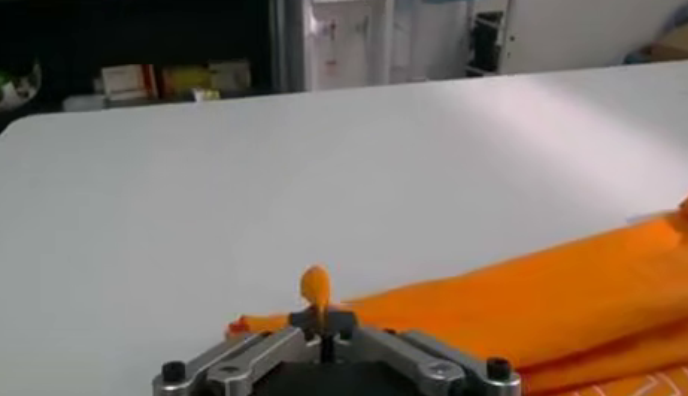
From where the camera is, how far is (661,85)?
690mm

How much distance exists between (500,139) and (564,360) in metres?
0.303

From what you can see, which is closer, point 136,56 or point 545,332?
point 545,332

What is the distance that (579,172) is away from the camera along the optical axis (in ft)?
1.538

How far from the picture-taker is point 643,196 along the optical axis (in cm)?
43.1

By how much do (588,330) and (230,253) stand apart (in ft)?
0.752

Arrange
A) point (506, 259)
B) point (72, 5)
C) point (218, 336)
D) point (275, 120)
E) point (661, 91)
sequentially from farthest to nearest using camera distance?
1. point (72, 5)
2. point (661, 91)
3. point (275, 120)
4. point (506, 259)
5. point (218, 336)

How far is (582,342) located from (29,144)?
55.6cm

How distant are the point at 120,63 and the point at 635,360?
6.061ft

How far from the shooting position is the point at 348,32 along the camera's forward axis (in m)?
1.575

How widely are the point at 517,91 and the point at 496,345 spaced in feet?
1.553

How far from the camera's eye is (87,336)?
0.900 feet

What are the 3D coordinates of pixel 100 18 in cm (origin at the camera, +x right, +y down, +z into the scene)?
(-85.3, -62.8, 163.7)

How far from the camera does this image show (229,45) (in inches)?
70.85

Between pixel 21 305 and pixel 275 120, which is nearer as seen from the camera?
pixel 21 305

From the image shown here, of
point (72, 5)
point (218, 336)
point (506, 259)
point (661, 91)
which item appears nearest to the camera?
point (218, 336)

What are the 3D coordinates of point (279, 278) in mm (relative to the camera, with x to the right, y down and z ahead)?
(-44, 54, 327)

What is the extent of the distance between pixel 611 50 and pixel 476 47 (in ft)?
2.408

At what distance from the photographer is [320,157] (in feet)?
1.610

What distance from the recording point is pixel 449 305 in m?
0.300

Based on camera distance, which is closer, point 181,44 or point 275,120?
point 275,120

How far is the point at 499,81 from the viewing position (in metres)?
0.705

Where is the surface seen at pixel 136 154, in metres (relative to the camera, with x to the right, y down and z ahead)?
(-0.217, -0.045, 0.495)
